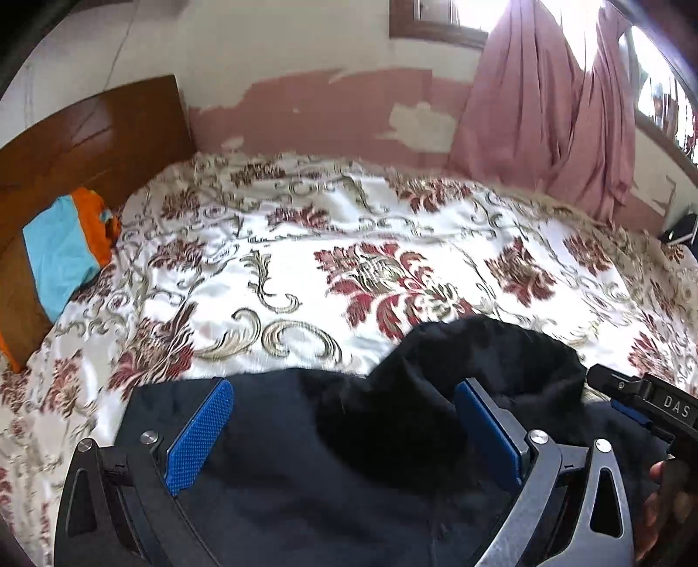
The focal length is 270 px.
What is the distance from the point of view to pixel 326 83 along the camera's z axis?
0.674 metres

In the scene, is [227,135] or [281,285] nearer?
[281,285]

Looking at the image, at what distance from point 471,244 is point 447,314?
247mm

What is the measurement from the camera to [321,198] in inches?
22.49

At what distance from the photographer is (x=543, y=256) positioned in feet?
1.375

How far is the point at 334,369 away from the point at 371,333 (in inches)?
1.99

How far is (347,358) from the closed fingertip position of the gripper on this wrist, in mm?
104

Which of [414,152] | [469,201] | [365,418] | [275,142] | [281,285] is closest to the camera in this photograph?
[365,418]

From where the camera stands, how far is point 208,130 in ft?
2.905

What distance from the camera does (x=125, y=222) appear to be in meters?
0.591

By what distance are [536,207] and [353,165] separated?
505mm

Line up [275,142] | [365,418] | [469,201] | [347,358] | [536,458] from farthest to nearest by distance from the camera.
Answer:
[275,142], [469,201], [347,358], [365,418], [536,458]

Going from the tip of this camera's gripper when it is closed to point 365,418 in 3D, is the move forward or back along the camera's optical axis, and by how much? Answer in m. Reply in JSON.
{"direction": "forward", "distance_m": 0.033}

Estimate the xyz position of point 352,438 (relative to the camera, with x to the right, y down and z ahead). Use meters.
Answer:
(0.006, 0.090, 0.164)

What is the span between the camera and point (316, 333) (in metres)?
0.247

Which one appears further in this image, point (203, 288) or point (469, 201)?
point (469, 201)

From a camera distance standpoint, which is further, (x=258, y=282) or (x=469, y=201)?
(x=469, y=201)

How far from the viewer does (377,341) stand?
247 millimetres

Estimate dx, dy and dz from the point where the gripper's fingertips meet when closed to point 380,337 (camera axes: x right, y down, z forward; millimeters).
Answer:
(35, -3, 119)

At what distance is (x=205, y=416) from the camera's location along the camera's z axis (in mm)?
83

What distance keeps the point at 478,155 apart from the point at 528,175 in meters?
0.174

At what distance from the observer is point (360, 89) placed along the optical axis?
664 mm

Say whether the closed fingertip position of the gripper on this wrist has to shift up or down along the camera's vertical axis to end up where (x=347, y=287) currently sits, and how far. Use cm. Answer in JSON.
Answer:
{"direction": "up", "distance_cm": 5.2}

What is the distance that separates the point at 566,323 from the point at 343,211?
1.518 feet

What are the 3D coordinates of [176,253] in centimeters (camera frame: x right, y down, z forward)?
(-35.8, -10.8, 49.1)

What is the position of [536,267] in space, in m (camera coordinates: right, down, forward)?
(0.322, -0.060, 0.362)

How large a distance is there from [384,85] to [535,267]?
705 millimetres
